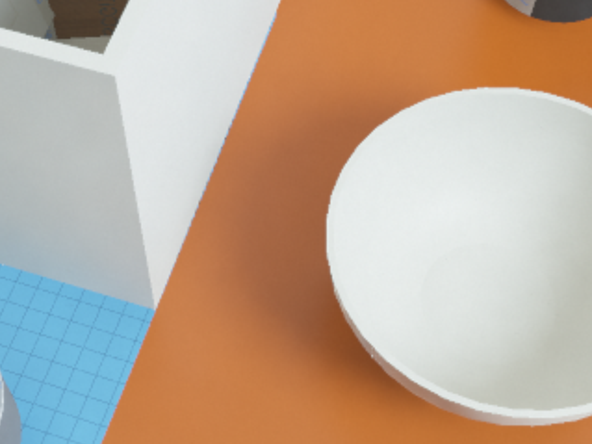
Query: How far apart are the spot at pixel [225, 73] and the spot at pixel [160, 220] in real space, point to point?
Options: 18.5 centimetres | 8.6 centimetres | 40.1 centimetres
Result: 8.6 centimetres
Query: Find the distance between the spot at pixel [130, 441] and the spot at pixel [589, 361].
Options: 19.9 centimetres | 4.3 centimetres | 9.3 centimetres
Result: 19.9 centimetres
Query: Looking at this photo, what's the depth of the spot at pixel [130, 441]?
Options: 46.4 centimetres | 68.9 centimetres
Result: 46.4 centimetres
Query: Is the spot at pixel [225, 73] or the spot at pixel [589, 407] the nearer one?
Options: the spot at pixel [589, 407] | the spot at pixel [225, 73]
Result: the spot at pixel [589, 407]
Query: How far does the spot at pixel [533, 287] lie from the point of view of this shot?
Options: 101.3 centimetres | 50.5 centimetres
Result: 50.5 centimetres
Query: Under 110 centimetres from the camera, the spot at pixel [160, 220]?
Options: No | Yes
Result: Yes
Query: What's the camera depth reading for the spot at pixel [334, 205]?
Options: 20.9 centimetres | 45.7 centimetres
Result: 45.7 centimetres
